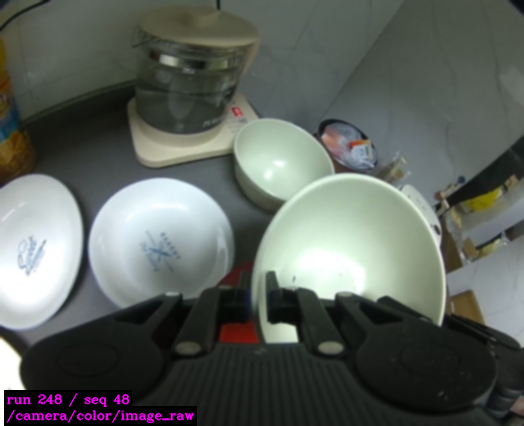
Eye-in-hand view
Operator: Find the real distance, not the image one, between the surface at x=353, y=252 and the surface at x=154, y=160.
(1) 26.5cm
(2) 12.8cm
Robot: 1
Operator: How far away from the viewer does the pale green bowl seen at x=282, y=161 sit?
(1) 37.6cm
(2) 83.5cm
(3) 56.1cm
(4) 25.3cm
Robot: 1
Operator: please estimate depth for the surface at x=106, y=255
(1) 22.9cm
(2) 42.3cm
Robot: 1
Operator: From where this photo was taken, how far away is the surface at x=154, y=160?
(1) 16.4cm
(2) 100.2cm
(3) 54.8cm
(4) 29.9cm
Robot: 4
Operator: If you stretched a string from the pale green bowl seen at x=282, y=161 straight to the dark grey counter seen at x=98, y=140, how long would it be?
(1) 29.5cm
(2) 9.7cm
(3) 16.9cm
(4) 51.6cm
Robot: 1
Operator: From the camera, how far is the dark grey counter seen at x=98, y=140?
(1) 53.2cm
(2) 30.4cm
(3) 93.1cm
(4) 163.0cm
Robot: 2
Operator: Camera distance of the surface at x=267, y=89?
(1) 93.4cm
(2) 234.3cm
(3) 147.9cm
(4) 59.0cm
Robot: 4
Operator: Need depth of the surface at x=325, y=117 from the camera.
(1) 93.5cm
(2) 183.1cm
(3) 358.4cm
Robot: 1
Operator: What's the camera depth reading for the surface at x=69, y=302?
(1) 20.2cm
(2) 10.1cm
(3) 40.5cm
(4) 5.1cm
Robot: 1
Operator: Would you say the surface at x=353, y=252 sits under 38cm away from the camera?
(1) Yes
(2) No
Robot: 1
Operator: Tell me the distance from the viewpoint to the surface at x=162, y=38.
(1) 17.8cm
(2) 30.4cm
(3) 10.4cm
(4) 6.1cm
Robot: 1
